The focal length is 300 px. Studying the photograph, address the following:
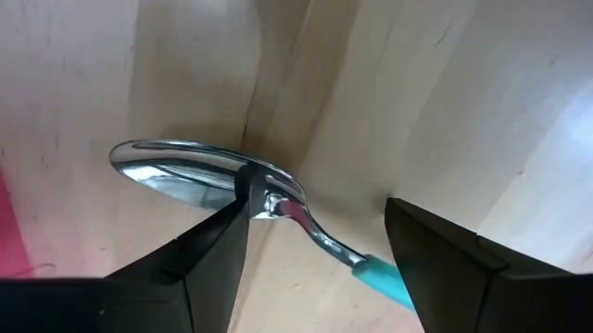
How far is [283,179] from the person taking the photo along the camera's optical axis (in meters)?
0.10

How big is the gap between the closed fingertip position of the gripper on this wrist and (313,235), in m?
0.009

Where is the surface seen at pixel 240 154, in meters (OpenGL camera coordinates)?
(-0.018, 0.003, -0.099)

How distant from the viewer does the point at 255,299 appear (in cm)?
13.1

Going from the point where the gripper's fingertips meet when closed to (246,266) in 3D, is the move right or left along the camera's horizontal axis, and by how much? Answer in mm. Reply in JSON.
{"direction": "left", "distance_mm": 30}

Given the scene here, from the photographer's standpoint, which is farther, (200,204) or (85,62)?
(200,204)

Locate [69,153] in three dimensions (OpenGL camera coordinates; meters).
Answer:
(-0.074, 0.004, -0.098)

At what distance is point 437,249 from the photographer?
8.2cm

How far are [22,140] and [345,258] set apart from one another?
11.7cm

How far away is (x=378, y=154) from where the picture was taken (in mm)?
101

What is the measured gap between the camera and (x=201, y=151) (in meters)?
0.10

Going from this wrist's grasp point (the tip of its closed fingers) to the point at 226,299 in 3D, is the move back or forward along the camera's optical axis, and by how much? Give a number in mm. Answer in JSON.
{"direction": "back", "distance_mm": 26}

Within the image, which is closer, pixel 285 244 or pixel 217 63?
pixel 217 63

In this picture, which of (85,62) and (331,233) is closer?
(85,62)

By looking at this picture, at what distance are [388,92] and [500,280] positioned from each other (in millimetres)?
57

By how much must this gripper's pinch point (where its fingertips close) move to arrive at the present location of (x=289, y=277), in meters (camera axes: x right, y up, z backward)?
(-0.013, -0.028, -0.016)

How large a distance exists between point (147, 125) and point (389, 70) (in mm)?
76

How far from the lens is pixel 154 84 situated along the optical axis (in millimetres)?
89

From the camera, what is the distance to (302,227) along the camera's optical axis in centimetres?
11.0

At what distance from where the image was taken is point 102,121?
0.09 metres

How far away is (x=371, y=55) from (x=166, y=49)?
5.9 cm

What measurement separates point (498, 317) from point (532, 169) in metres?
0.07

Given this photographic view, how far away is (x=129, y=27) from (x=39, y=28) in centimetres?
2.4

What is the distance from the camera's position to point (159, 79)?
0.291 feet

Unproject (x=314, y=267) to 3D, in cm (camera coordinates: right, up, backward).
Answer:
(0.8, -4.2, -12.3)
